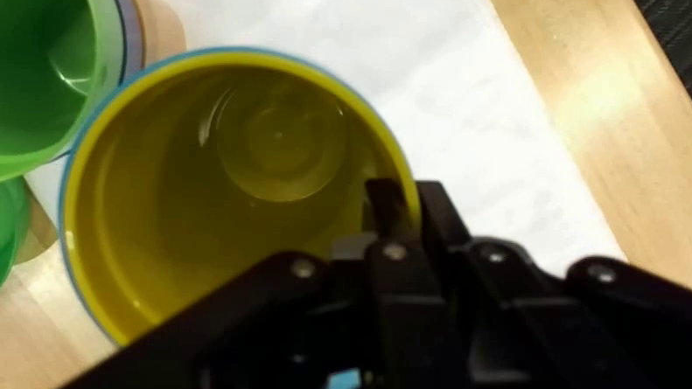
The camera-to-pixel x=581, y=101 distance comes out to 410 mm.
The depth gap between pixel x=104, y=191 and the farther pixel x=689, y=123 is 242 mm.
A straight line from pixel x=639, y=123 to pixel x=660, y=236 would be 75 mm long.
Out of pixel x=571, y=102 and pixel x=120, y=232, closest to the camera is pixel x=120, y=232.
